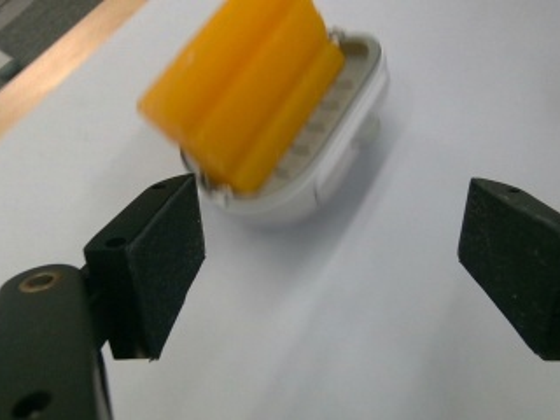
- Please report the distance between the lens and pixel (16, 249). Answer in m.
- Approx. 0.252 m
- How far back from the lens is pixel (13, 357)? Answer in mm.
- Approx. 56 mm
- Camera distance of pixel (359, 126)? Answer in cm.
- Approx. 21.3 cm
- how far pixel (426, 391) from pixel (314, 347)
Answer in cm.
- Approx. 6.2 cm
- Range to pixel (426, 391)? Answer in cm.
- Approx. 19.3 cm
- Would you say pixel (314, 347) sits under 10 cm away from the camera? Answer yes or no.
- No
